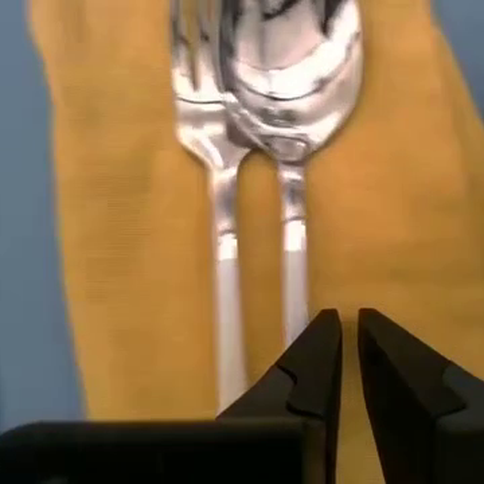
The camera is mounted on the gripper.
When shrinking the frame from the left edge only, which survives the crop longest, the spoon at 291,81 or the fork at 205,160?
The spoon.
If a robot that mixes up left and right were told to grab the one on the right in this view, which of the spoon at 291,81 or the fork at 205,160 would it grab?
The fork.
Would the spoon at 291,81 have a bigger row number than the fork at 205,160 in an image array where row 0 is the top?
No.
